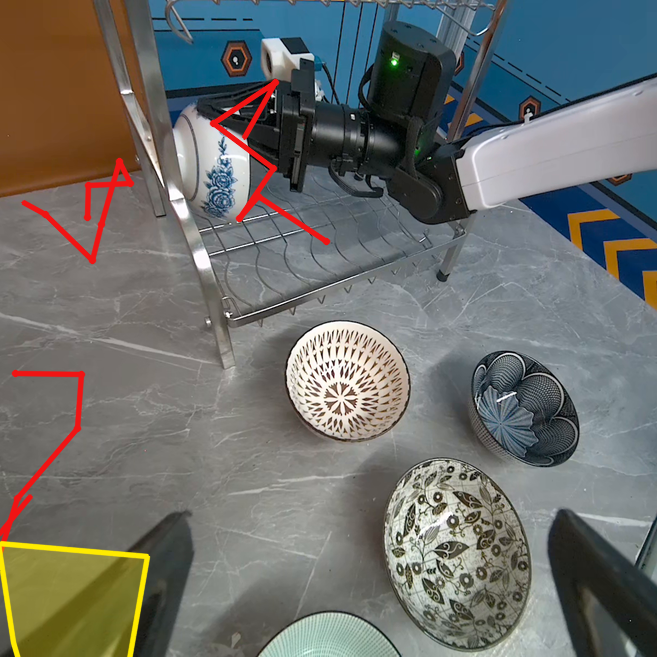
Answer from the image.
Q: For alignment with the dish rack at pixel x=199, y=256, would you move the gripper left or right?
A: left
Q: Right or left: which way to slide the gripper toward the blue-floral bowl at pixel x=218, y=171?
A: left
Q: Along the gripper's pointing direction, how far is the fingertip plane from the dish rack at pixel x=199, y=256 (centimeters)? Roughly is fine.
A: 21
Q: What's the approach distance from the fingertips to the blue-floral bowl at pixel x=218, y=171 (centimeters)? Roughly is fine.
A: 31
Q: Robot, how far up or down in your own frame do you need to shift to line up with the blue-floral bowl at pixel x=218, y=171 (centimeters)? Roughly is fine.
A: up: 5
